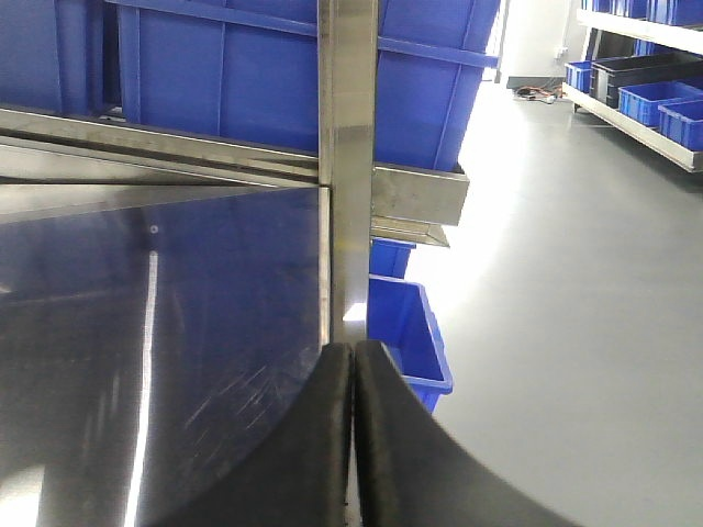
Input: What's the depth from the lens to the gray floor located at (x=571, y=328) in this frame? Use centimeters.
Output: 174.0 centimeters.
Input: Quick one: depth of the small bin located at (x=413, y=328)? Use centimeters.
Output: 121.6 centimeters.
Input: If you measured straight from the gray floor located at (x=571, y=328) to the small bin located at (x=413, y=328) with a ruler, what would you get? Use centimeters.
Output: 77.3 centimeters.
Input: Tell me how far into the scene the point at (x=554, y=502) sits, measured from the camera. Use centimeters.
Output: 117.4 centimeters.
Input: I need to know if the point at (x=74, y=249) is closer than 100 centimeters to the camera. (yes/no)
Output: Yes.
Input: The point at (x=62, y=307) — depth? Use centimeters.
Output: 41.0 centimeters.
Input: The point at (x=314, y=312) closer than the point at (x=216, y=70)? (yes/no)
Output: Yes.
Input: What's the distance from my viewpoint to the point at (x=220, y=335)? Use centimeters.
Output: 38.5 centimeters.
